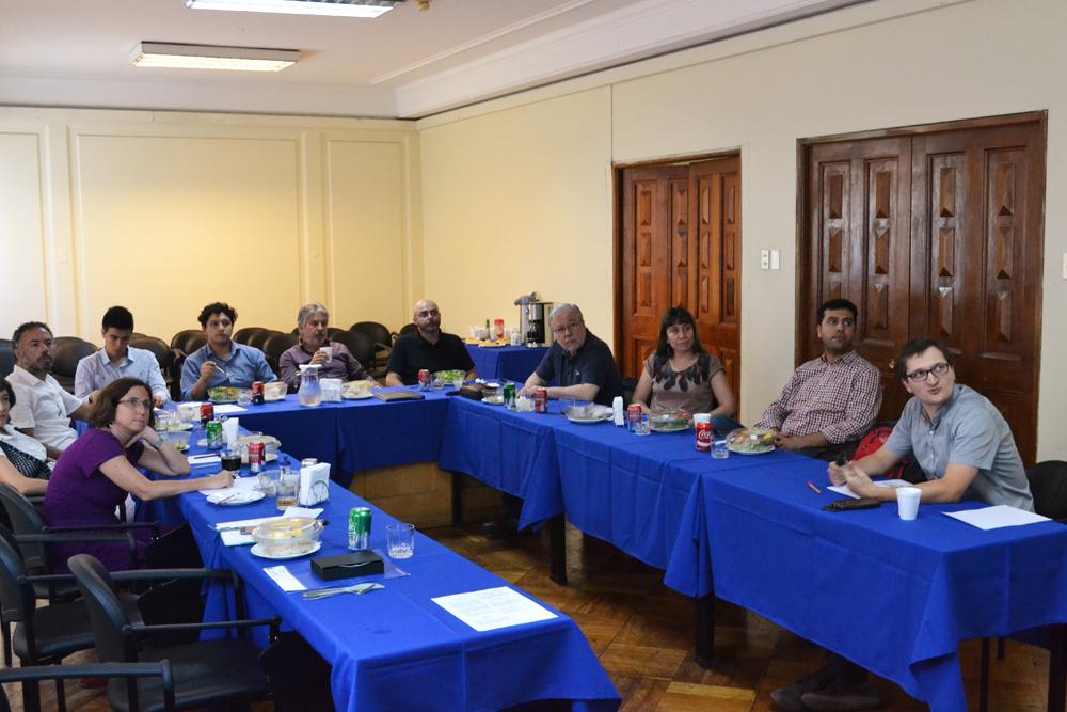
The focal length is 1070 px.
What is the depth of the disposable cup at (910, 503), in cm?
318.8
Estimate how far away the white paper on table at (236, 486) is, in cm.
393.8
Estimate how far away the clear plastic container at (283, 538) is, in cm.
309.8
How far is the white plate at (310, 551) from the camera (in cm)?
309.8
